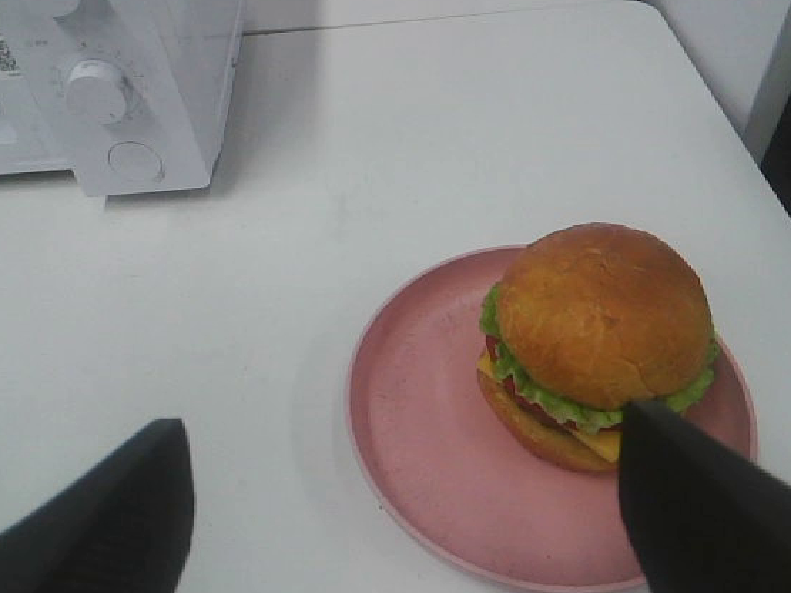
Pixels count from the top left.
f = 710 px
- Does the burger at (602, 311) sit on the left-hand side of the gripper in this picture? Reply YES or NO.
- NO
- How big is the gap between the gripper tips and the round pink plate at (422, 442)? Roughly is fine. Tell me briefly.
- Around 28 cm to the round pink plate at (422, 442).
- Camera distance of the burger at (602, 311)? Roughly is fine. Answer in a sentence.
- I'd say 32 cm.
